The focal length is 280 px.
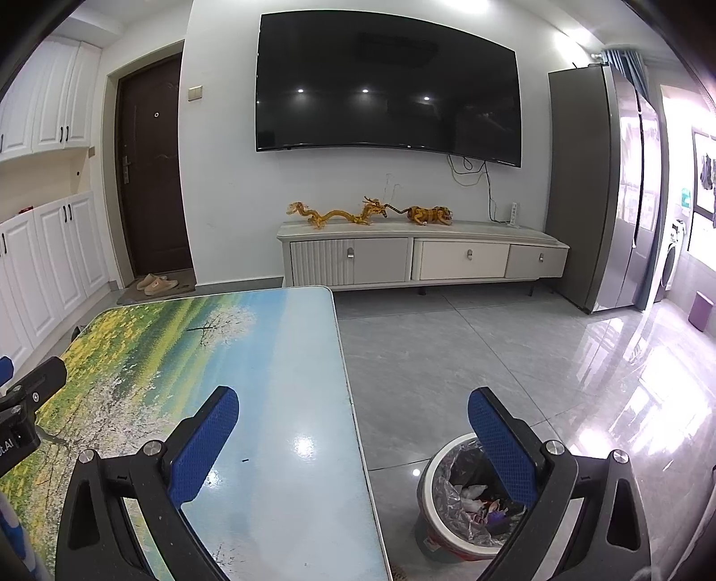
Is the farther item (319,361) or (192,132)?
(192,132)

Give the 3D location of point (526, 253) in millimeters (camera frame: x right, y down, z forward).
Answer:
(1050, -350, 1406)

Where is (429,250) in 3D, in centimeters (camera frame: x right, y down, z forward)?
(38.4, -30.9, 133.0)

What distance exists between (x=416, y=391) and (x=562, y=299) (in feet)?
4.826

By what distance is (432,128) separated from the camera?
3.985 feet

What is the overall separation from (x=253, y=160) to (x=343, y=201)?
1.795 feet

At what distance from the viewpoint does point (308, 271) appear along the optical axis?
1.281 metres

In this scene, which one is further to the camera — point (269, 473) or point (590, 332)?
point (590, 332)

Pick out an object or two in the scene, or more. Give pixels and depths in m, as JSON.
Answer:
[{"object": "bin", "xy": [436, 469], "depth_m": 0.392}]

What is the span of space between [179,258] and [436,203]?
2057mm

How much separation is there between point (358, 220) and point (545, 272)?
1268 mm

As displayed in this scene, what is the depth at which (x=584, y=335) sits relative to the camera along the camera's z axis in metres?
1.173

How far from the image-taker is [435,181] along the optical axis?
1428mm

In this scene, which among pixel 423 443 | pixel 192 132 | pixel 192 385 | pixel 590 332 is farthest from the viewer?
pixel 590 332

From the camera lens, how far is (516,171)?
1.439m

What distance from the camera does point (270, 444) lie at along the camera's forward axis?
0.779ft

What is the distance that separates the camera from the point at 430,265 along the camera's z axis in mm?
1374

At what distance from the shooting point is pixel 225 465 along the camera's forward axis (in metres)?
0.209
